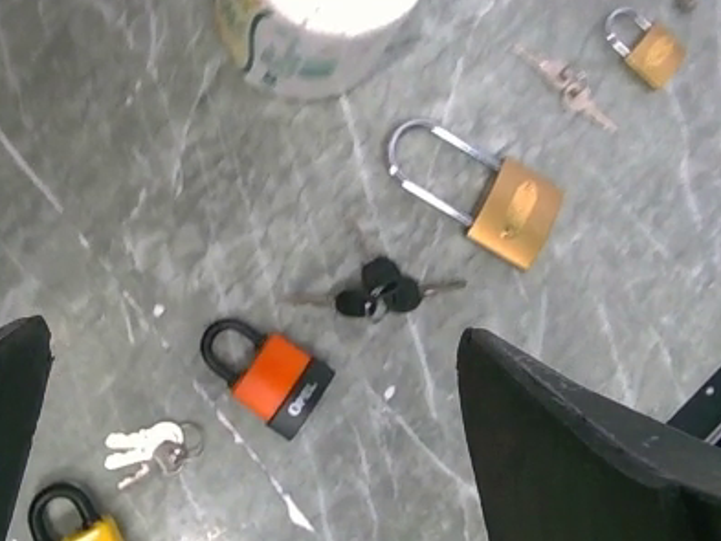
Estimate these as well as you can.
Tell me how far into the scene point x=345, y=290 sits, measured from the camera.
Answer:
around 16.3 in
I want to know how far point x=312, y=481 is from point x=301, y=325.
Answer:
around 3.5 in
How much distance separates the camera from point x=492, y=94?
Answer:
around 18.4 in
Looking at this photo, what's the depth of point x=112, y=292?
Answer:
around 15.2 in
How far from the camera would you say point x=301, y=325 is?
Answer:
around 16.4 in
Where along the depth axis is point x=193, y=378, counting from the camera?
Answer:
around 15.6 in
